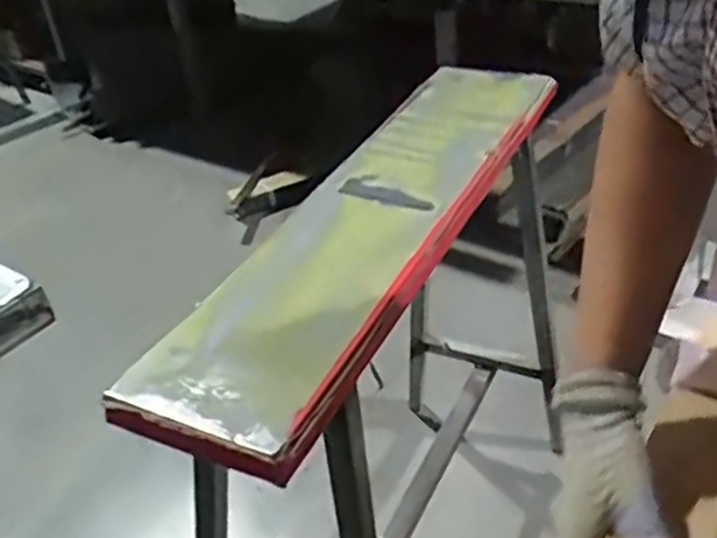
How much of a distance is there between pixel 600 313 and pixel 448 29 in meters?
2.026

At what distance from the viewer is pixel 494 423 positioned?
1.641m

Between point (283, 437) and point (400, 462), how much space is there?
1095 mm

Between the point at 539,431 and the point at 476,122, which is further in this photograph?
the point at 539,431

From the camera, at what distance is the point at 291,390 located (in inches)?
24.75

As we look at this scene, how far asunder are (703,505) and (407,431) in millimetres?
1203

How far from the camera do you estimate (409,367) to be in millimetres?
1611

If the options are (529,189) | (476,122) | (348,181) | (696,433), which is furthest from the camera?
(529,189)

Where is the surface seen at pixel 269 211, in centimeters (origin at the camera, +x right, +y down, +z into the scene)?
(-32.5, -21.0, 261.6)

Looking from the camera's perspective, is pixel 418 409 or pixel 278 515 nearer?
pixel 278 515

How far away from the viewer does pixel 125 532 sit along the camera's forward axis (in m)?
1.495

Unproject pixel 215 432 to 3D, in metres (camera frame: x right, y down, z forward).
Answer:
(-0.116, 0.133, 0.581)

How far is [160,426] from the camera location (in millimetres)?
603

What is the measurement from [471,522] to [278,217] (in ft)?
4.881

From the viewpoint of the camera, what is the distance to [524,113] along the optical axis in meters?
1.029

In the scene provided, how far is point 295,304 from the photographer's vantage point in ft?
2.384

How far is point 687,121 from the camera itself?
376 millimetres

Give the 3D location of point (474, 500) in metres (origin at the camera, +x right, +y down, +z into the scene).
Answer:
(0.220, 0.439, 1.362)

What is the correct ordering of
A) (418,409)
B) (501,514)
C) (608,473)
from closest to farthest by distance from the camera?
(608,473)
(501,514)
(418,409)

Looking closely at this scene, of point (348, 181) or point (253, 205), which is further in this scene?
point (253, 205)

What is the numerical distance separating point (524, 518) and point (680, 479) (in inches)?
38.93

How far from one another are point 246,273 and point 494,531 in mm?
872

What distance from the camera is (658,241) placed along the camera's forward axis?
482mm
